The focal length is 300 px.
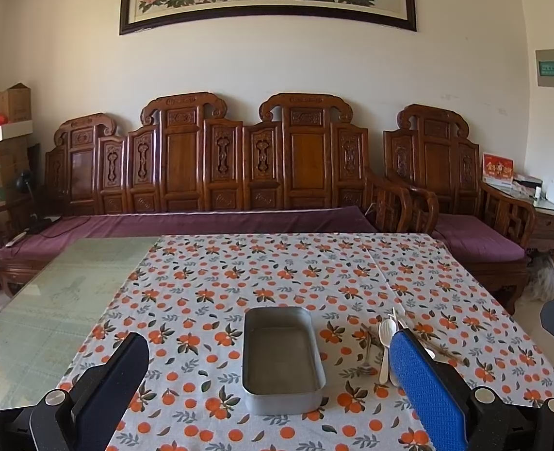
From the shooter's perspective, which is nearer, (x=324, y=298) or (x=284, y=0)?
(x=324, y=298)

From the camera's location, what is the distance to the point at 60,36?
1.35 meters

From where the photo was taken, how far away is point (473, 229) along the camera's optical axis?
135.2 cm

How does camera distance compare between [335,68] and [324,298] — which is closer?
[324,298]

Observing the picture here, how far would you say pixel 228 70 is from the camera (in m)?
1.54

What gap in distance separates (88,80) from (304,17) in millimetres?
1400

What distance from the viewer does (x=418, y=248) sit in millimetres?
920

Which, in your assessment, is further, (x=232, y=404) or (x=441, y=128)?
(x=441, y=128)

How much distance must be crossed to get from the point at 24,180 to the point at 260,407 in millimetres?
1891

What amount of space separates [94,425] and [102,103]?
2.01 meters

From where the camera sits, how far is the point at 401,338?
4.14 inches

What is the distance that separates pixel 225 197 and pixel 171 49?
3.188ft

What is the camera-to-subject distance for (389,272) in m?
0.78

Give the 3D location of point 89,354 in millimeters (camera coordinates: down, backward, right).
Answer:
(246, -462, -371)

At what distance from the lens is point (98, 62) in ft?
4.79

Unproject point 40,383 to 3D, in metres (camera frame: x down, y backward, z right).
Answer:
(0.283, -0.365, -0.441)

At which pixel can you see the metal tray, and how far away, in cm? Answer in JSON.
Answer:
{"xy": [284, 358], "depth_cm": 49.1}

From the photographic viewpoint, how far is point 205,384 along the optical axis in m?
0.43
